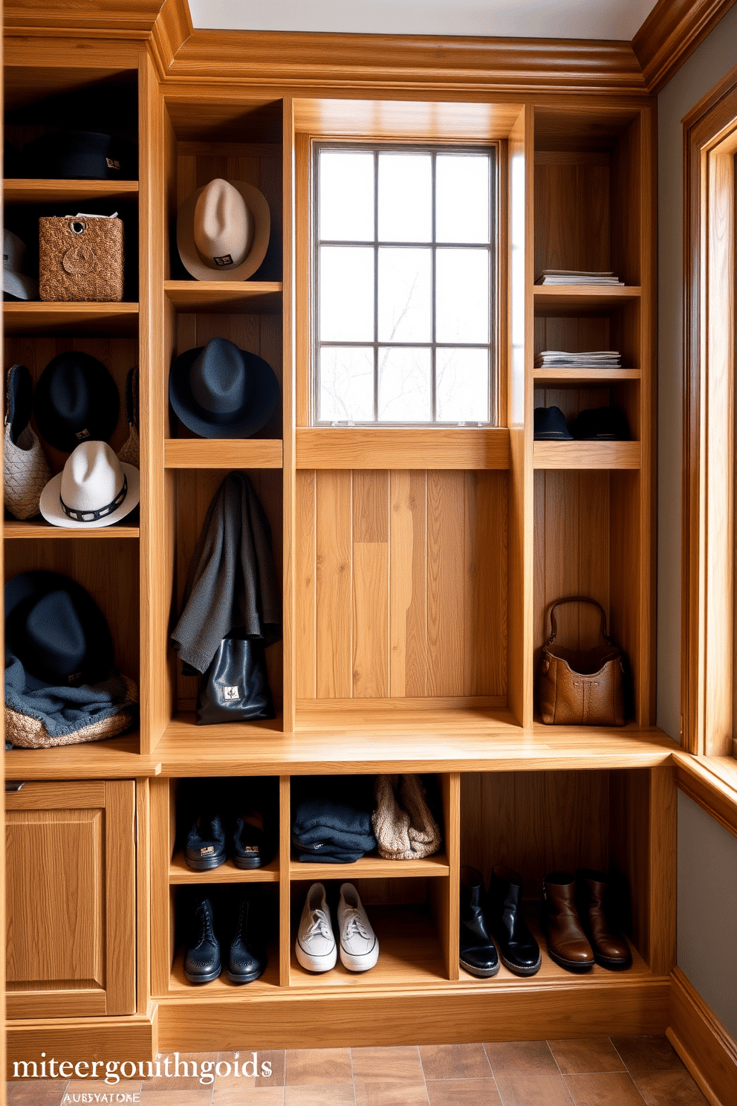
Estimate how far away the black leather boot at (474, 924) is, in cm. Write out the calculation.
Edge pixels: (479, 871), (479, 977)
Actual size ≈ 29.1 cm
Apparent size = 977 − 871 = 106 px
Focal length ≈ 830 px
Depth = focal length × actual size ÷ apparent size = 830 × 29.1 ÷ 106 = 227.9 cm
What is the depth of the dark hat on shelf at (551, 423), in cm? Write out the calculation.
Edge pixels: (533, 438), (573, 438)
Actual size ≈ 11.6 cm
Apparent size = 573 − 533 = 40 px
Depth = focal length × actual size ÷ apparent size = 830 × 11.6 ÷ 40 = 240.7 cm
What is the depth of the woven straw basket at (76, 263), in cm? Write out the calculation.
Edge pixels: (79, 214), (79, 301)
Actual size ≈ 22.6 cm
Apparent size = 301 − 214 = 87 px
Depth = focal length × actual size ÷ apparent size = 830 × 22.6 ÷ 87 = 215.6 cm
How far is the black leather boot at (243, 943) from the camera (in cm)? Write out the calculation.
Edge pixels: (246, 893), (246, 983)
Actual size ≈ 23.9 cm
Apparent size = 983 − 893 = 90 px
Depth = focal length × actual size ÷ apparent size = 830 × 23.9 ÷ 90 = 220.4 cm
